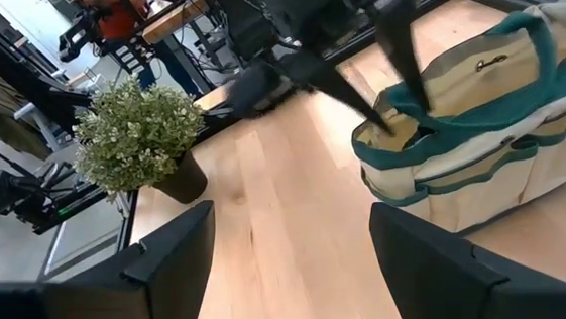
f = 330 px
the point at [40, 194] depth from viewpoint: 69 centimetres
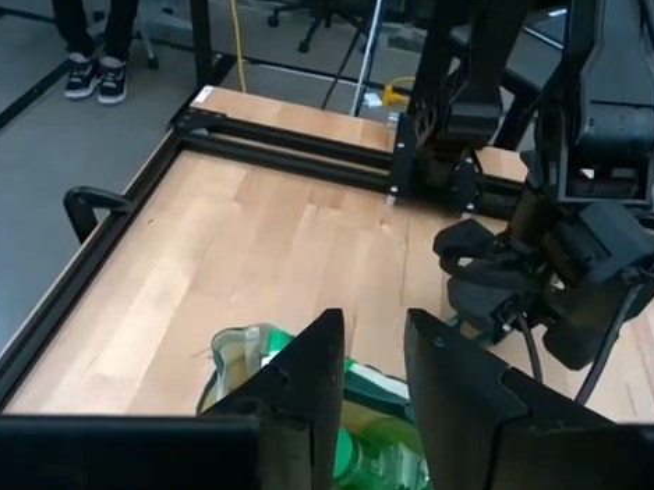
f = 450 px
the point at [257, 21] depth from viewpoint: 284 centimetres
